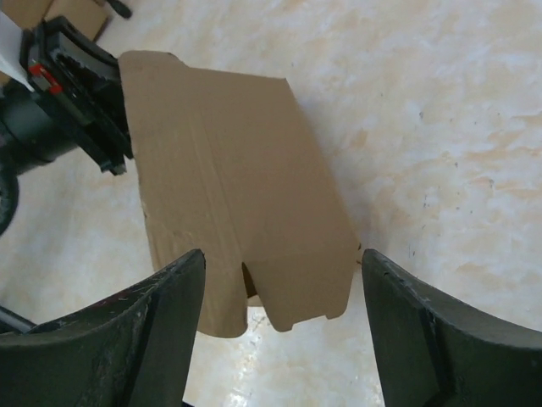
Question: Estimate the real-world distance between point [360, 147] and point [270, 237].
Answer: ~15.8 cm

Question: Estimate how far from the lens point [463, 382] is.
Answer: ~6.1 cm

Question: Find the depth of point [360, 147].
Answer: ~33.7 cm

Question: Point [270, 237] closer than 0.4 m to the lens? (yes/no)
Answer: yes

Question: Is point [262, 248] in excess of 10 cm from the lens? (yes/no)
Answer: yes

